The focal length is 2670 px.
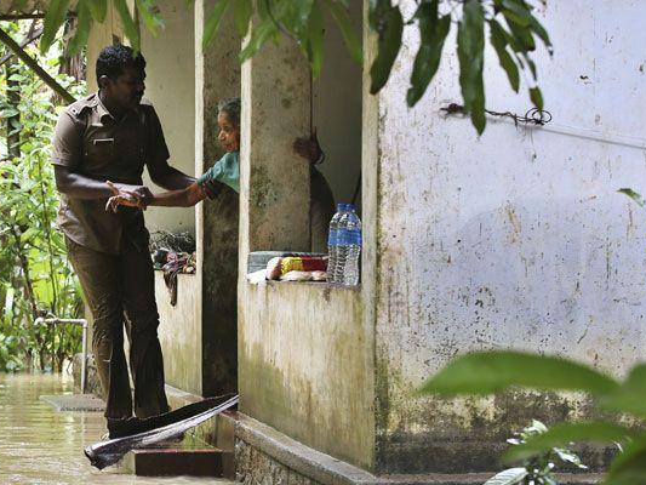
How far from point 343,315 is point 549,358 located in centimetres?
840

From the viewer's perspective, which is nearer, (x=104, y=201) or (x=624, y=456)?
(x=624, y=456)

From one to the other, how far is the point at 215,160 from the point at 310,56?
1120 cm

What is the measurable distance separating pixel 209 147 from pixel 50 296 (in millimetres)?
12864

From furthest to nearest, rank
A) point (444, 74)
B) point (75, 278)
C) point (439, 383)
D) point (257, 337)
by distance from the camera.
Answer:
point (75, 278)
point (257, 337)
point (444, 74)
point (439, 383)

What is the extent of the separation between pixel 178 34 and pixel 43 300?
9.84 meters

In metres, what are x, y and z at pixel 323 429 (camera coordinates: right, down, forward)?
(0.00, 0.79, 11.28)

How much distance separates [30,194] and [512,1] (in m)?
22.0

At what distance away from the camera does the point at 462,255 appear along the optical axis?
10.0 m

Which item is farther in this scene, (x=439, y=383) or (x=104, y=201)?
(x=104, y=201)

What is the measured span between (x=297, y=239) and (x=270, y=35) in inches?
373

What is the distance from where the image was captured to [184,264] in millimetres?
17150

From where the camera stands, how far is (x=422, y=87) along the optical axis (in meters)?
4.10

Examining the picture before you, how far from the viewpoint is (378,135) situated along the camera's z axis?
32.3 ft

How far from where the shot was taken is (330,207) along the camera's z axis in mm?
14109

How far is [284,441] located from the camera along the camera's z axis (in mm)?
11905

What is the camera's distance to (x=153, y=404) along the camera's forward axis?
46.2ft

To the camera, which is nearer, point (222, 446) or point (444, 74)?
point (444, 74)

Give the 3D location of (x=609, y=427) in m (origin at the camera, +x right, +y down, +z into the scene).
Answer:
(0.25, 0.16, 2.36)

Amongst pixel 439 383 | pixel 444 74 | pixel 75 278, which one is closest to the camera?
pixel 439 383

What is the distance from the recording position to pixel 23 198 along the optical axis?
25760 millimetres

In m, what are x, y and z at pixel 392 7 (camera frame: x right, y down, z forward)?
(0.11, -0.36, 4.14)

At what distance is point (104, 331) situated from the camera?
14039 mm
